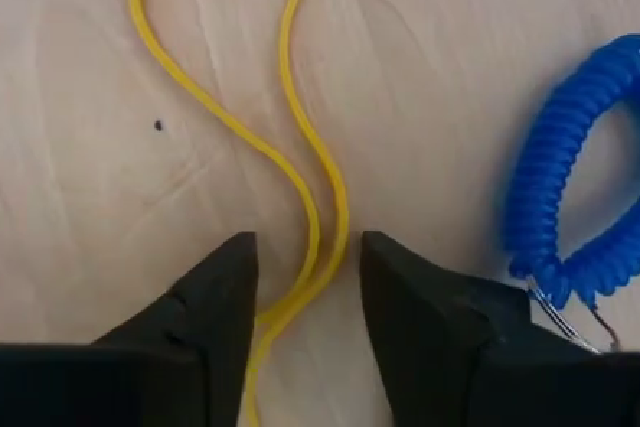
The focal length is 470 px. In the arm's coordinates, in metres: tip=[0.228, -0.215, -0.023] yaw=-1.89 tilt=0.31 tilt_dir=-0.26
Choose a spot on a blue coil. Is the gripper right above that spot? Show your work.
Blue coil: pixel (611, 168)
Going straight down, the gripper lands at: (305, 253)
Offset right in the image ≈ 0.060 m
Offset up in the image ≈ 0.020 m
Image right, in the arm's axes = (cos(yaw), sin(yaw)) = (cos(-1.89), sin(-1.89)) = (-0.314, -0.949)
Image up, in the arm's axes = (-sin(yaw), cos(yaw)) = (0.949, -0.314)
Move = offset right × image right + offset up × image up = 0.060 × (-0.314, -0.949) + 0.020 × (0.949, -0.314) = (0.000, -0.063) m
New position = tip + move = (0.228, -0.215) + (0.000, -0.063) = (0.228, -0.278) m
Distance to move = √(0.000² + (-0.063)²) = 0.063 m
Lined up (within 0.02 m)? 0.063 ≥ 0.02, so no
